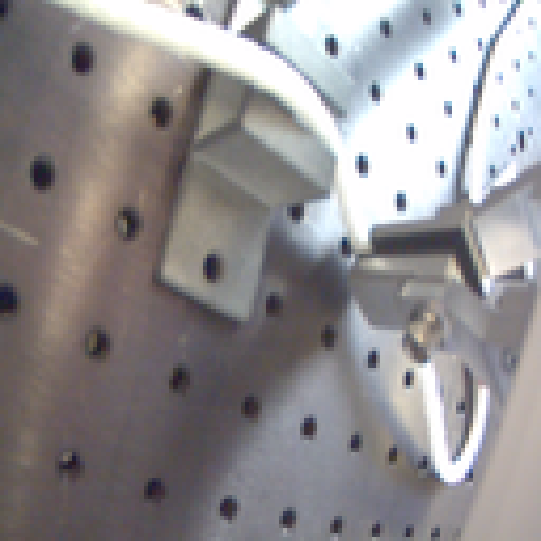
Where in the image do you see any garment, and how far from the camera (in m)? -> not visible
I'd like the distance from the camera to pixel (226, 158). I need it in m. -> 0.113 metres
Checking: how far is pixel (217, 433) from my camera right now in m? -> 0.125 metres
How much distance separates the camera from the metal fixture at pixel (243, 200) in m? -> 0.126 metres
